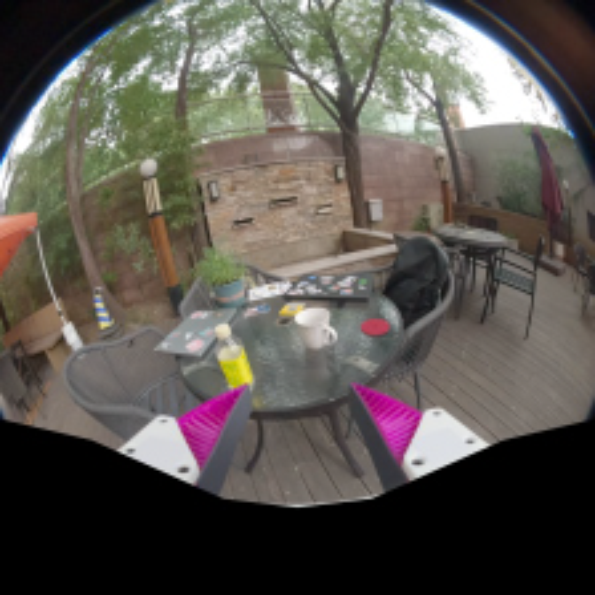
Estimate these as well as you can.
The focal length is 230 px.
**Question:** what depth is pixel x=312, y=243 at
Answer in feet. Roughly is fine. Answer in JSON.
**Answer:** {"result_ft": 14}

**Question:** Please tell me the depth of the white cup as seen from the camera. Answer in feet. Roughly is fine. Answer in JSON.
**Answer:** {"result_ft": 2}

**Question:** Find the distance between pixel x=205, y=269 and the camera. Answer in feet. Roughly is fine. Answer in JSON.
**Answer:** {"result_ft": 3}

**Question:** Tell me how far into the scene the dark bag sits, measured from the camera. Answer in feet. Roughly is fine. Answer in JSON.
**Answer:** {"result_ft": 3}

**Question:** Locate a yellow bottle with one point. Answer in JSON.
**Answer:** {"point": [235, 365]}

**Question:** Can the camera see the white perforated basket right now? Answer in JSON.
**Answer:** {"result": false}

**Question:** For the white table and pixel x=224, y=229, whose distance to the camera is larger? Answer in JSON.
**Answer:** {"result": null}

